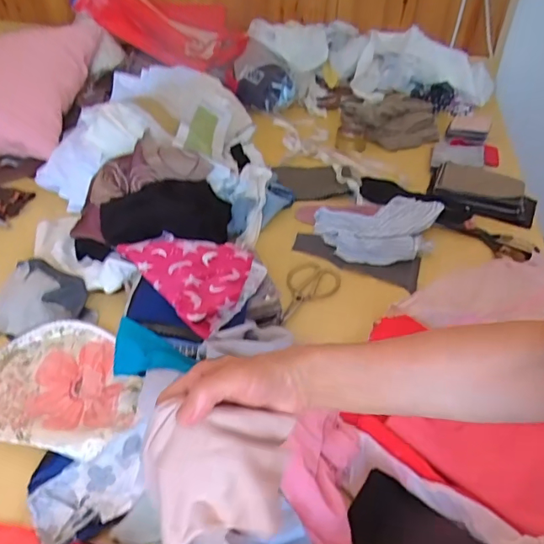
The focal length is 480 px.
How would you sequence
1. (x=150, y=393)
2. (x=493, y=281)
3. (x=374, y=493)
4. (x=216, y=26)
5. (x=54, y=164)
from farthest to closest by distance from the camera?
(x=216, y=26)
(x=54, y=164)
(x=493, y=281)
(x=150, y=393)
(x=374, y=493)

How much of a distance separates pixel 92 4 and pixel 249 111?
18.41 inches

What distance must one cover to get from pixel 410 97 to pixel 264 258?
564mm

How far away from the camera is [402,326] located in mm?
718

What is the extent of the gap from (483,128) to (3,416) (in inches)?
41.15

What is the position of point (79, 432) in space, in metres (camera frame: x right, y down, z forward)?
(-0.237, 0.197, 0.598)

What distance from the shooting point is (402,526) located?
21.06 inches

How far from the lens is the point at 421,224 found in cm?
89.3

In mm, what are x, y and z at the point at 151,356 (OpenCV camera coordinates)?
(-155, 108, 624)

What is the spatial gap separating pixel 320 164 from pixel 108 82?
1.877 feet

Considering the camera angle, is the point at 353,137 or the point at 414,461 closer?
the point at 414,461

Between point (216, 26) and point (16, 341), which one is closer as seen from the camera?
point (16, 341)

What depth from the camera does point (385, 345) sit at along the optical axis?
0.392m

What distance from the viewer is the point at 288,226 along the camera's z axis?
92.6cm

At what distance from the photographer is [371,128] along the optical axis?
1.072 m

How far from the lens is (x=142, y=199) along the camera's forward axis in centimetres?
84.2

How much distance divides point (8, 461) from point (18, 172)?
668 millimetres

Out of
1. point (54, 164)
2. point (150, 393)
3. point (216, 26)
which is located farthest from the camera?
point (216, 26)

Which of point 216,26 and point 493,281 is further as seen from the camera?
point 216,26

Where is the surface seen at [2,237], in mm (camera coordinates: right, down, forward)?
(-513, -66, 915)

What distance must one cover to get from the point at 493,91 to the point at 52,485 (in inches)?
42.66

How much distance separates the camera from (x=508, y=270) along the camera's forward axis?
81.4 centimetres

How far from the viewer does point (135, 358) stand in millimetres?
632
